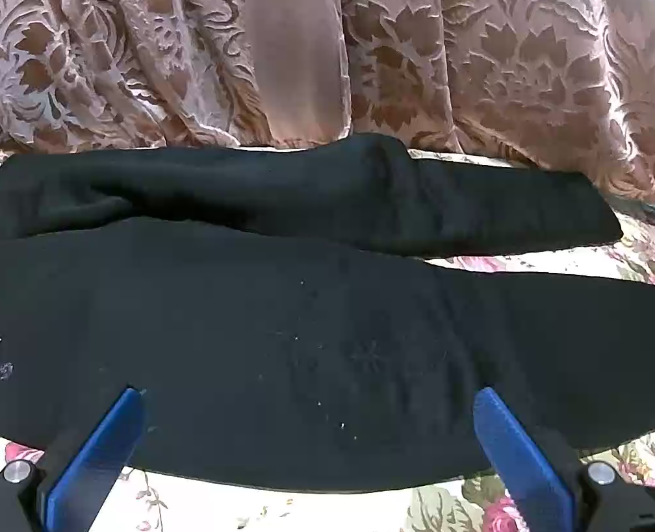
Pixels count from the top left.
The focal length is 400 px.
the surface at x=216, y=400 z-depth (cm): 20.5
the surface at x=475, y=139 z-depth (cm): 54.4
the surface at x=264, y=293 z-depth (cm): 27.2
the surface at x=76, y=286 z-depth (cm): 25.2
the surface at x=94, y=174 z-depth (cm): 32.5
